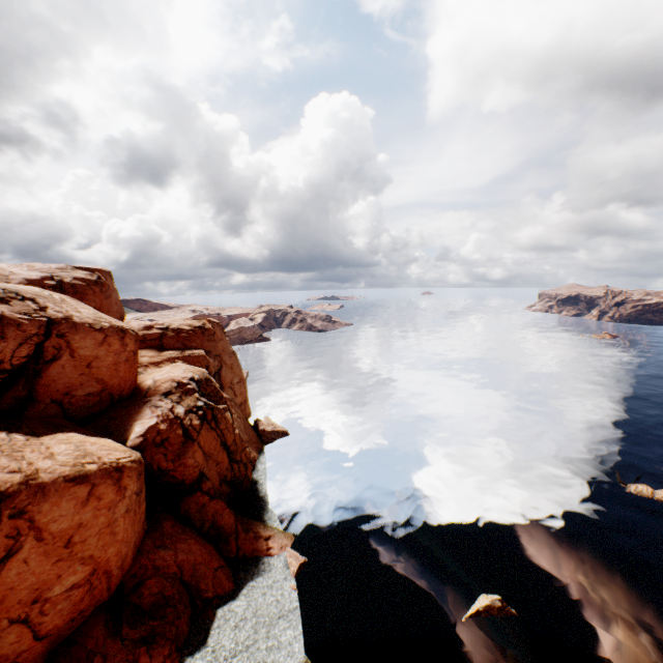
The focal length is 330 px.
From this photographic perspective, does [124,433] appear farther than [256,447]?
No

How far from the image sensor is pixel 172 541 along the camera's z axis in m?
26.6

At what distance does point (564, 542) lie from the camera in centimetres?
3266

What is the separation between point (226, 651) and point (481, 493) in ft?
101

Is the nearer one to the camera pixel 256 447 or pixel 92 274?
pixel 92 274

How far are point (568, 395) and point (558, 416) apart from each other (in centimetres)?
1334

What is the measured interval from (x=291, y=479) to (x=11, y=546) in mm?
29253

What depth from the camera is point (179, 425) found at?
32.4 metres

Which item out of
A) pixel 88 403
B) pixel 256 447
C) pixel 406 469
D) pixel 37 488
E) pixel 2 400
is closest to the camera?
pixel 37 488

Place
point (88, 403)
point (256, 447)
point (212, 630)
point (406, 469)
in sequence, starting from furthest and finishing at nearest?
1. point (256, 447)
2. point (406, 469)
3. point (88, 403)
4. point (212, 630)

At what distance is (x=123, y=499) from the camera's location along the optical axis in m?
23.8

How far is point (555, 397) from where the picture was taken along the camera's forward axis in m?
68.9

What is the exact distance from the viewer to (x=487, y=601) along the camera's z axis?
1038 inches

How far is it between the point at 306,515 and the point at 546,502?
27.7 metres

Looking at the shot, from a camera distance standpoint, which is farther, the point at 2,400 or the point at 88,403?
the point at 88,403

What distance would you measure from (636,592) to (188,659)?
35.2m

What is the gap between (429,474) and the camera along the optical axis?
44.1 meters

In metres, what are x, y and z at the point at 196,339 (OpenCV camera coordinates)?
(-22.02, 1.27, 54.00)

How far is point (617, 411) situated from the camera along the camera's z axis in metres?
61.3

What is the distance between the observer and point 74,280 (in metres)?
37.3

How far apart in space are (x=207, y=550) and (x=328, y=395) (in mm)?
46916

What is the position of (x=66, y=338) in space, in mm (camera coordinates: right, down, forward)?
(-24065, 612, 30141)

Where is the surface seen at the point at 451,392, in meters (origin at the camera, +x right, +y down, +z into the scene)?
(26.57, 13.46, 73.62)
